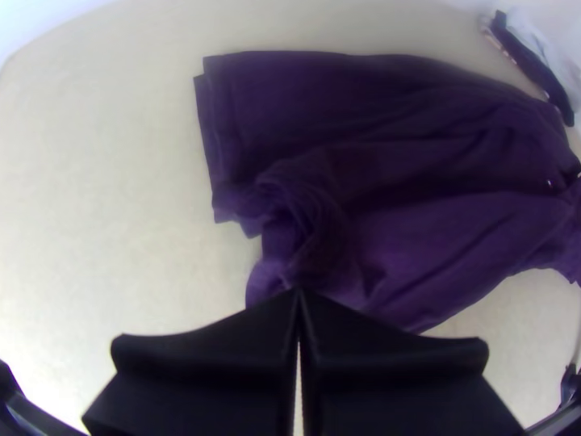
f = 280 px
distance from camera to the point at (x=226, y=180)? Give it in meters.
0.174 meters
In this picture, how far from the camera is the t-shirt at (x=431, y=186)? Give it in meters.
0.196 meters
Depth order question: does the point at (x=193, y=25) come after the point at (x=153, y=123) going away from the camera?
yes
